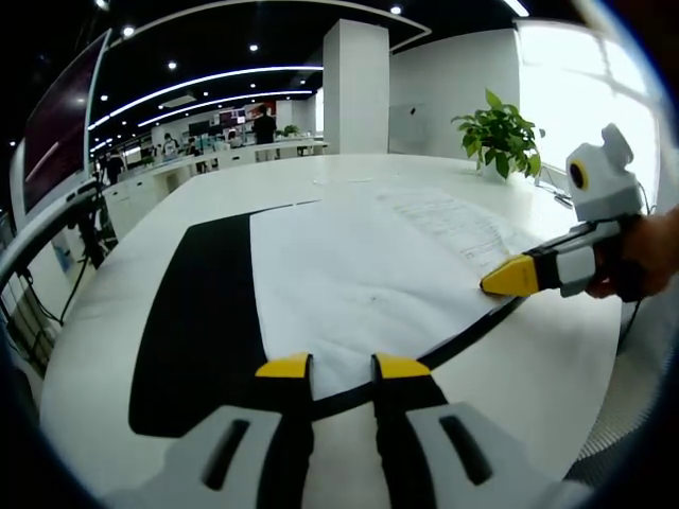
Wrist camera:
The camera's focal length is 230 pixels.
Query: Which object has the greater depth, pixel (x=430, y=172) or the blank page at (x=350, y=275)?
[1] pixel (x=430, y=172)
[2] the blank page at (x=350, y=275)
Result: 1
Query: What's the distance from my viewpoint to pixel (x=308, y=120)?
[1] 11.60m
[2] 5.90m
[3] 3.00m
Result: 2
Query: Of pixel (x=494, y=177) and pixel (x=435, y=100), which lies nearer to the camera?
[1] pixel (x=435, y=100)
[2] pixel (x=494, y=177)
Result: 2
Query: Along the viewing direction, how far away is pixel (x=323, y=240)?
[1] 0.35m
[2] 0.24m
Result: 2
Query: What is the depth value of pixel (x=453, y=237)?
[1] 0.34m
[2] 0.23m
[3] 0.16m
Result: 2
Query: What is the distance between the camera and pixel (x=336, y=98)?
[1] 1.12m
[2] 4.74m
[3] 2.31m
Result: 3
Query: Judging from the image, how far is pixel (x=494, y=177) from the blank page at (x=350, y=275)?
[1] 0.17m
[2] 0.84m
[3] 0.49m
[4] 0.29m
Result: 2
